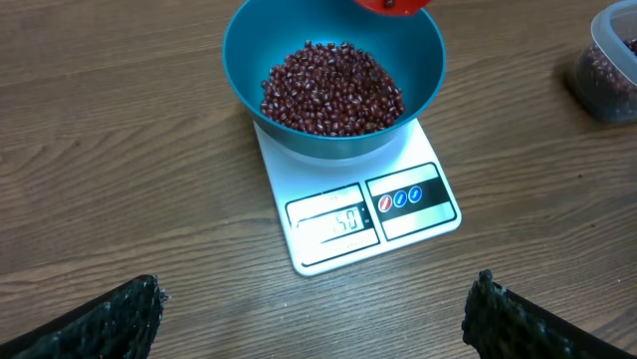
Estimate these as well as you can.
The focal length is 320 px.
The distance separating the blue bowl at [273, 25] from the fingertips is 26.1 centimetres.
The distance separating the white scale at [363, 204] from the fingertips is 18.8 centimetres.
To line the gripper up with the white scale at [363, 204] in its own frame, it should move 3.8 centimetres right and 6.9 centimetres down.
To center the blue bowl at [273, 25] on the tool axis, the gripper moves 4.1 centimetres left and 6.9 centimetres up.
